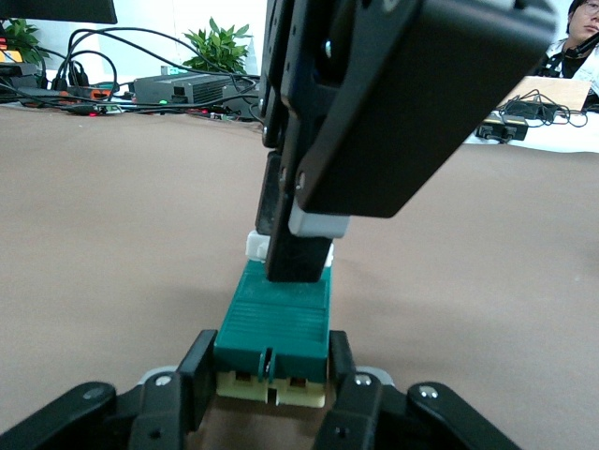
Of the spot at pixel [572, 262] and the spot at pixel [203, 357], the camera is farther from the spot at pixel [572, 262].
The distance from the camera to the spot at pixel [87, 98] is 65cm.
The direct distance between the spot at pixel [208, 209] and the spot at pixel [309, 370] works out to 21cm.
